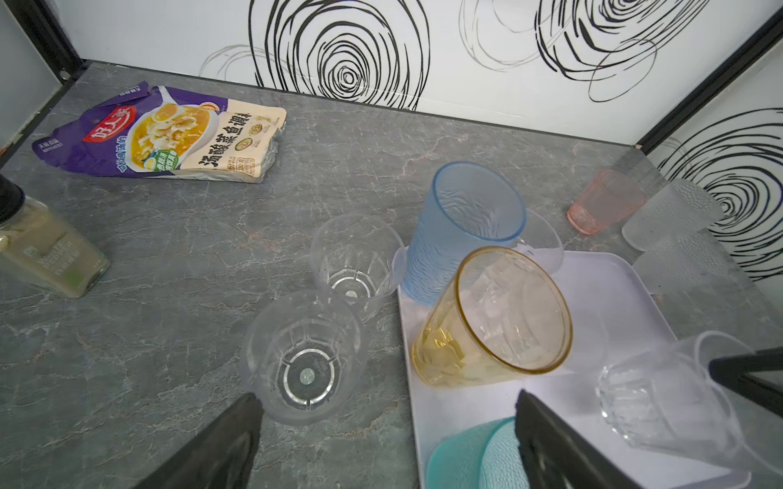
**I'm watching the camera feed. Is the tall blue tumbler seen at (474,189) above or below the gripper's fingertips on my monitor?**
Above

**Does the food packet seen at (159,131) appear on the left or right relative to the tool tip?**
Left

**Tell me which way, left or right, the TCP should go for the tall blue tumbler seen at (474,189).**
Right

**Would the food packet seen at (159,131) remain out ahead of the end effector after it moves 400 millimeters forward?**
Nope

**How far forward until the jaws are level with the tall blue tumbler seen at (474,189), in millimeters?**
192 millimeters

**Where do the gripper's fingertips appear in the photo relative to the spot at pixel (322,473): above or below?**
Above

